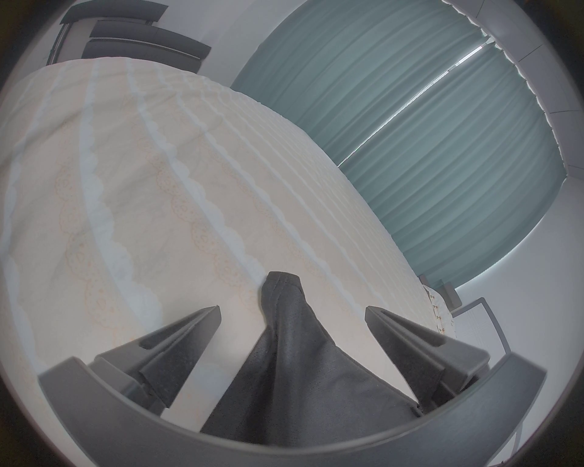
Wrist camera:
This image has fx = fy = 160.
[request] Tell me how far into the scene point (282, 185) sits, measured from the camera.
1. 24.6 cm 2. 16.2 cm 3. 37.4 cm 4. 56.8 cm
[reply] 1. 24.6 cm
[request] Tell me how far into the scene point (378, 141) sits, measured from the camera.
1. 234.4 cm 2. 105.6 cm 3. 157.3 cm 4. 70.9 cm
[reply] 2. 105.6 cm
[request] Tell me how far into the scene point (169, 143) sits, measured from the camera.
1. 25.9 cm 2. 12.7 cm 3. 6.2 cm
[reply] 2. 12.7 cm
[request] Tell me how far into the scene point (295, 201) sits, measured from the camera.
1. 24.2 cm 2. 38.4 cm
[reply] 1. 24.2 cm
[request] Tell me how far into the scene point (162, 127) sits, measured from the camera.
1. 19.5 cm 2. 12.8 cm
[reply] 2. 12.8 cm
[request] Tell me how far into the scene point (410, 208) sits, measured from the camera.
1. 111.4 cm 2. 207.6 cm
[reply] 1. 111.4 cm
